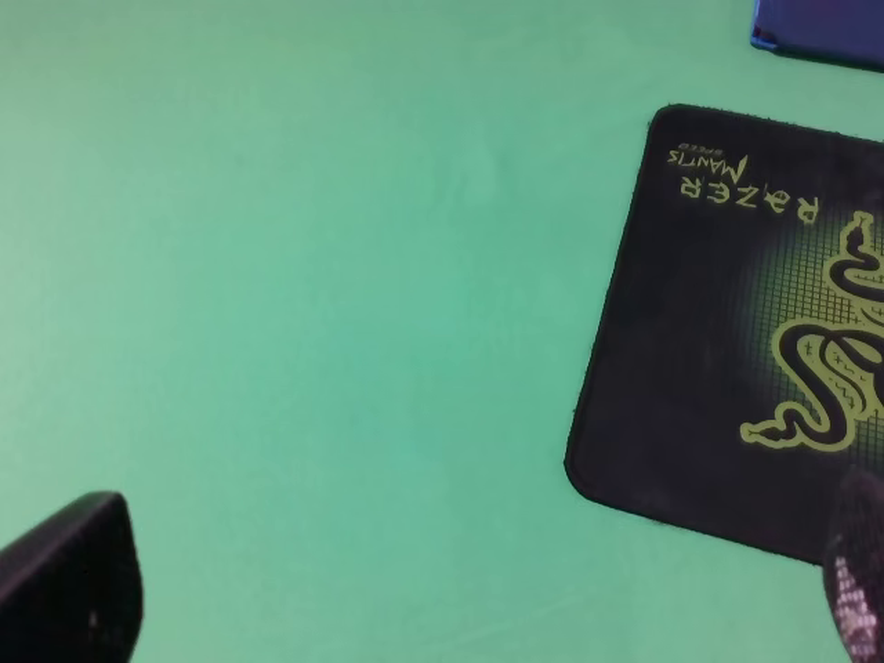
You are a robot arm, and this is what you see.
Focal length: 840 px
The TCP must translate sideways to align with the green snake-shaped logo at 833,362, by 18 cm right.
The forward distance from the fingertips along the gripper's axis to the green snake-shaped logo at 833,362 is 26 cm.
